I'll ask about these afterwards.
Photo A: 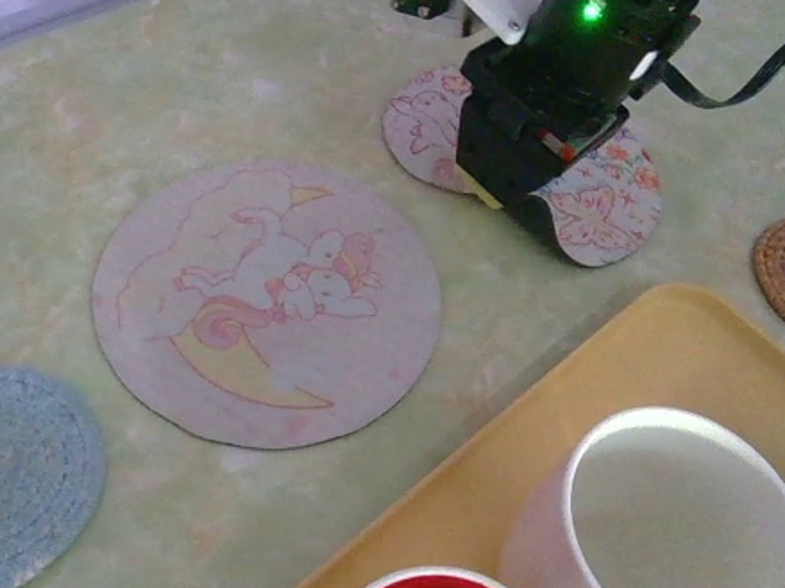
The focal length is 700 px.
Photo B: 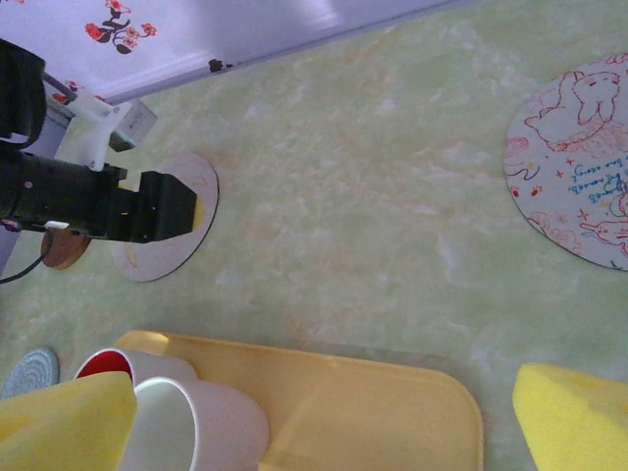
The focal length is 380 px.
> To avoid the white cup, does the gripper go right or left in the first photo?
left
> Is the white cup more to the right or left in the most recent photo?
left
